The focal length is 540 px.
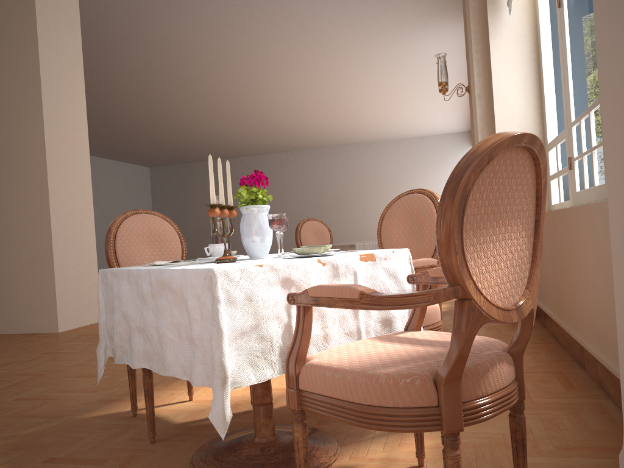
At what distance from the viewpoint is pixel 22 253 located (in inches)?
209

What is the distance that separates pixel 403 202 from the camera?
250cm

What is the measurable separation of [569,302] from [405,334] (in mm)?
1693

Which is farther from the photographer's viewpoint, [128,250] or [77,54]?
[77,54]

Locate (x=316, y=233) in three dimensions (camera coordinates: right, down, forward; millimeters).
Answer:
(43, -70, 5069)

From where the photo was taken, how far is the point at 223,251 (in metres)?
1.64

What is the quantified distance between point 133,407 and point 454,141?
687 inches

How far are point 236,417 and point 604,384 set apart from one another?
1.56 metres

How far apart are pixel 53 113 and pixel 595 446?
212 inches

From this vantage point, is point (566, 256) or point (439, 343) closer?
point (439, 343)

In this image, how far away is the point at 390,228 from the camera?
99.4 inches

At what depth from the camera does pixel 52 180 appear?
528 cm

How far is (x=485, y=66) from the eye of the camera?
441 cm

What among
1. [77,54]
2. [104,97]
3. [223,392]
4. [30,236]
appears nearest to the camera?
[223,392]

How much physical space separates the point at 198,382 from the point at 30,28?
5160 millimetres

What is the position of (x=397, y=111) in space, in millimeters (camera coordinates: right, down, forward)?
(2300, -3475, 14516)

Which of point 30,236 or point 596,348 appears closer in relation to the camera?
point 596,348

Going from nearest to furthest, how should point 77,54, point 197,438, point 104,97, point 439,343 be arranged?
1. point 439,343
2. point 197,438
3. point 77,54
4. point 104,97

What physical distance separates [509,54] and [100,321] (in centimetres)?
367

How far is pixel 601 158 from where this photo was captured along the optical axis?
2669 millimetres

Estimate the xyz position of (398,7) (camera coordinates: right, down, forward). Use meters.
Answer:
(1.25, -3.38, 7.85)

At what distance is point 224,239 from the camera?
1633 mm

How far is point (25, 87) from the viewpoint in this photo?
527 centimetres
